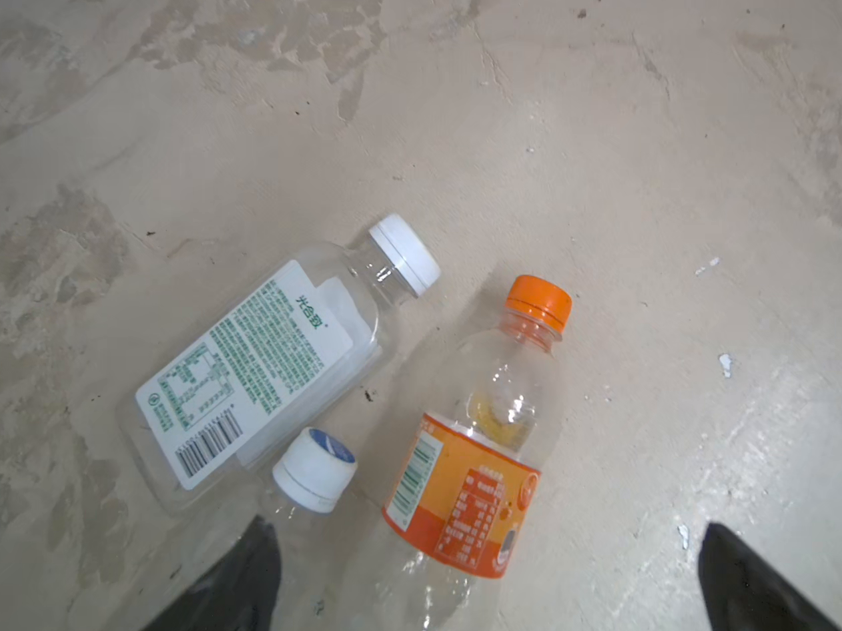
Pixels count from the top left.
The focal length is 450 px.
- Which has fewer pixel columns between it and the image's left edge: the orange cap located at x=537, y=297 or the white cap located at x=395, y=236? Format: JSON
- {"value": "the white cap"}
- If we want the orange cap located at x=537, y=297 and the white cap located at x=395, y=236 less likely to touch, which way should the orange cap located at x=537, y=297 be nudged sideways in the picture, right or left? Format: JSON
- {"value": "right"}
